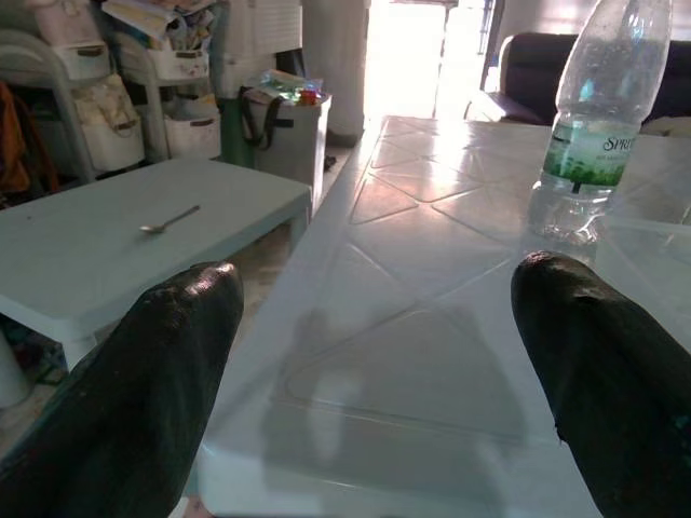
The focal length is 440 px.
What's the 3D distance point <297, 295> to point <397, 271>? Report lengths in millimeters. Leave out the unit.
77
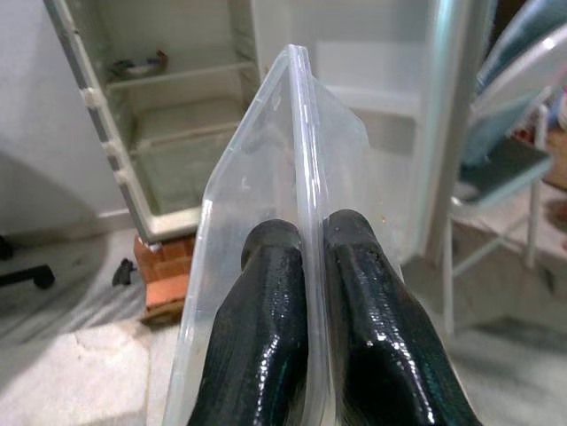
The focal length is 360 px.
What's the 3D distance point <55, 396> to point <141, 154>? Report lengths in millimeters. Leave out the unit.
624
